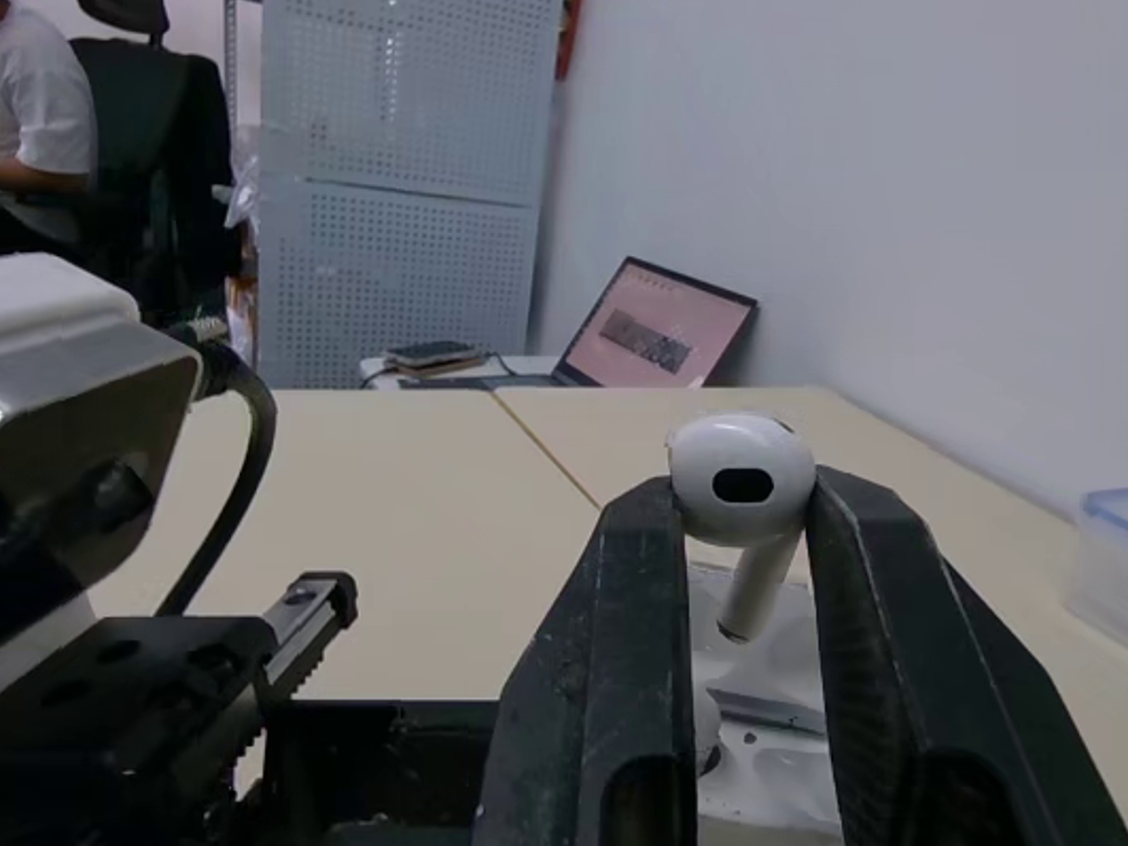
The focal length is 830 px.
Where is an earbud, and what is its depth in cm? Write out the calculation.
Location: (745, 476)
Endpoints: (700, 538), (806, 502)
Size in pixels = sqrt((806 - 700)^2 + (538 - 502)^2) = 112 px
Physical size ≈ 1.3 cm
Depth = focal length * physical size / size in pixels = 830 * 1.3 / 112 = 9.6 cm
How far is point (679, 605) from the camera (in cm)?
7.1
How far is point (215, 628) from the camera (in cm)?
13.8
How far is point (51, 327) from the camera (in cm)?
10.6
